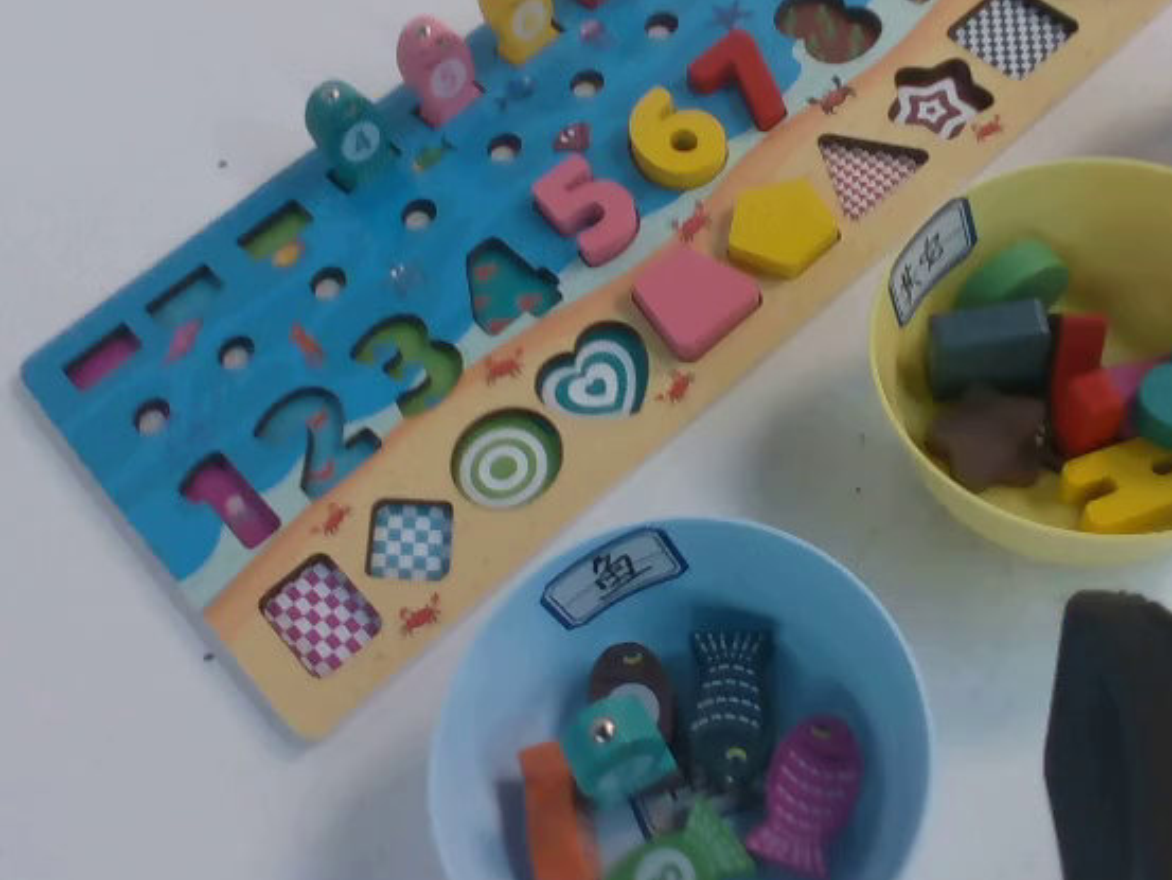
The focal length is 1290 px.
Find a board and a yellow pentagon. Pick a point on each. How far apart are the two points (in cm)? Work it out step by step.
Board: at (365, 393), depth ≈ 41.1 cm
Yellow pentagon: at (785, 227), depth ≈ 40.7 cm
Offset across the image ≈ 14.3 cm
Depth offset = 41.1 - 40.7 = 0.4 cm
Total distance = √(offset across the image² + depth offset²) = √(14.3² + 0.4²) = 14.3 cm
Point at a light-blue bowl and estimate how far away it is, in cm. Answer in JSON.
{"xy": [840, 662], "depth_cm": 32.8}
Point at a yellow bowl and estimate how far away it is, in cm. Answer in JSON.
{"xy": [1170, 255], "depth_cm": 37.5}
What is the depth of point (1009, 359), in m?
0.361
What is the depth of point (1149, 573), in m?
0.347
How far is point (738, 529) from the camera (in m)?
0.322
